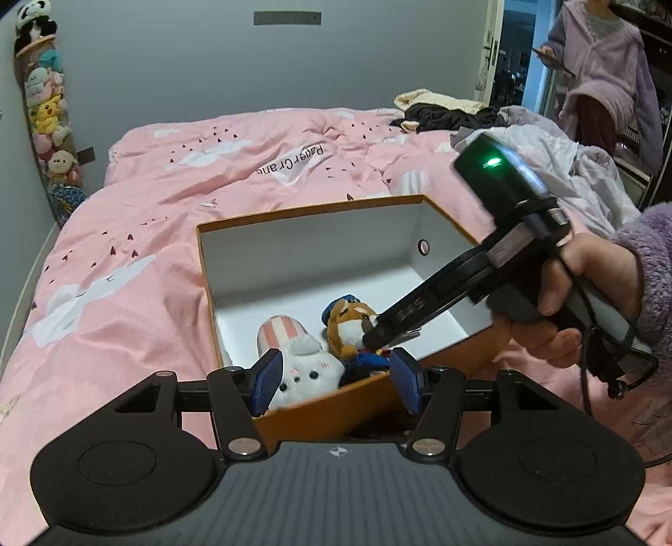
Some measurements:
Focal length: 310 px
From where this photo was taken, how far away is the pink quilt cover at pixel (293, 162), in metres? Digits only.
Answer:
0.660
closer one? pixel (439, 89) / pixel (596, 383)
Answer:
pixel (596, 383)
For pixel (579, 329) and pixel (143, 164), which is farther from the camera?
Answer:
pixel (143, 164)
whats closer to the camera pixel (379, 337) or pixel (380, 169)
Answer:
pixel (379, 337)
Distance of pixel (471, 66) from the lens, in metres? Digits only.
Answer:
1.817
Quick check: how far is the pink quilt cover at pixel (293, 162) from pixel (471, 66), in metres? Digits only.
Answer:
2.110
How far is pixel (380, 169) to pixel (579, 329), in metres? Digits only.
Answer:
0.603
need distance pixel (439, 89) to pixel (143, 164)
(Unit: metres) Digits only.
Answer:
2.085
